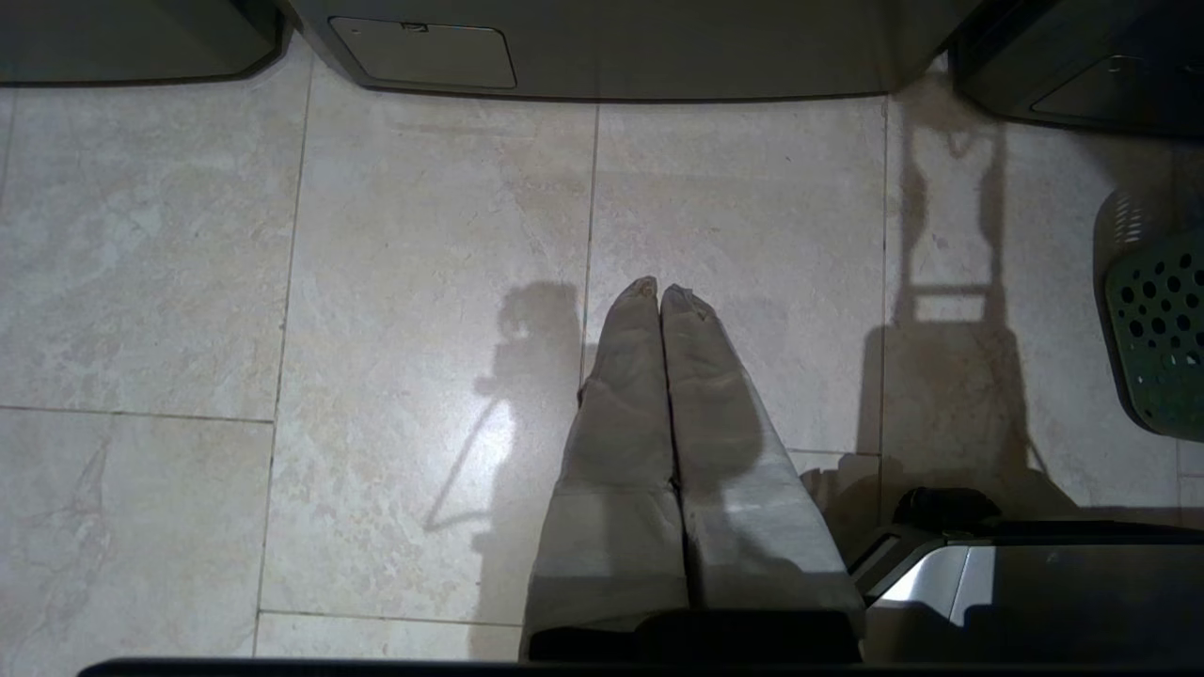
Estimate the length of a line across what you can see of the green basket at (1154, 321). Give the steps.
Real size ≈ 19.6 cm
Endpoints: (1154, 244), (1154, 431)
Apparent size = 431 − 244 = 187 px
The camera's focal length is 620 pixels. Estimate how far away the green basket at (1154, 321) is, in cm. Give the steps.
Depth = focal length × real size ÷ apparent size = 620 × 19.6 ÷ 187 = 65.0 cm
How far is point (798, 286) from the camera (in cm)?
68.1
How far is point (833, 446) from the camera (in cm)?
66.6
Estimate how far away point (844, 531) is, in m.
0.660
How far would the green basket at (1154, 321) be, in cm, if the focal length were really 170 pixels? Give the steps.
Depth = focal length × real size ÷ apparent size = 170 × 19.6 ÷ 187 = 17.8 cm
